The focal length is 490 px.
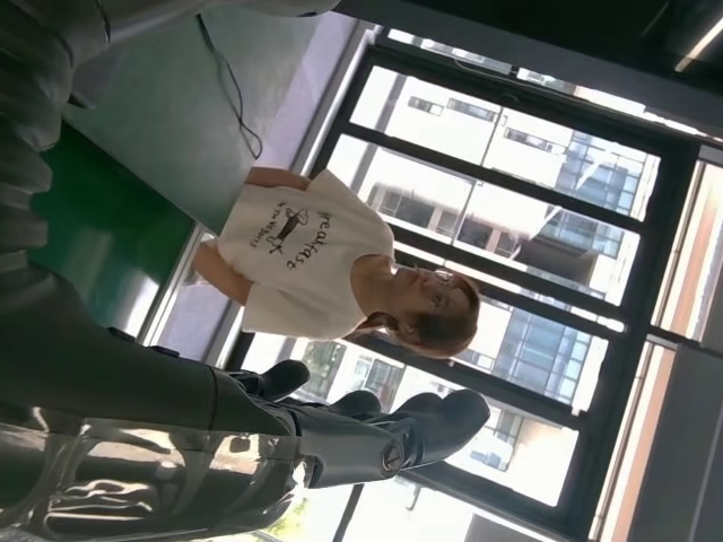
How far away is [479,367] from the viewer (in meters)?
2.484

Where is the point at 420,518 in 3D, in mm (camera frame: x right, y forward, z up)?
(280, 2259, -1168)

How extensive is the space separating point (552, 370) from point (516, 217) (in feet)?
2.833

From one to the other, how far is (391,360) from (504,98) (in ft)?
5.493

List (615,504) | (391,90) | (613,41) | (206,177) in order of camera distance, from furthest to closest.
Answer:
(391,90), (615,504), (206,177), (613,41)

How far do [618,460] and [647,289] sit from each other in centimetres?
86.0

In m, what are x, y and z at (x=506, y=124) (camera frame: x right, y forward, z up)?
(0.853, 2.842, 0.858)

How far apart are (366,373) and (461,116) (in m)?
1.605

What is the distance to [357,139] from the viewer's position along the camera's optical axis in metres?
2.994

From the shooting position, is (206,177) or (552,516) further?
(552,516)

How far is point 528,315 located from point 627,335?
48.8 cm

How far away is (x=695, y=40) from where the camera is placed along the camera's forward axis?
35.1 cm

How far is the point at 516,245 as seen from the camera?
2.677 metres

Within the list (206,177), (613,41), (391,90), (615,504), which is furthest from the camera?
(391,90)

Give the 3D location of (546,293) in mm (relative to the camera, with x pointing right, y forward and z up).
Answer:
(983, 2561, -118)

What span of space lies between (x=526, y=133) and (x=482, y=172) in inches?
13.52

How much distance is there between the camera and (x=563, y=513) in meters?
2.200

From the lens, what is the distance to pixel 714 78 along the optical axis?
350 mm

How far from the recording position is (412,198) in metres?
2.856

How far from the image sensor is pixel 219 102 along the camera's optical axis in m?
0.685

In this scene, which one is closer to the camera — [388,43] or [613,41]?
[613,41]

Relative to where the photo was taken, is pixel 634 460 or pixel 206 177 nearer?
pixel 206 177

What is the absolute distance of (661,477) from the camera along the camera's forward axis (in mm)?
2089
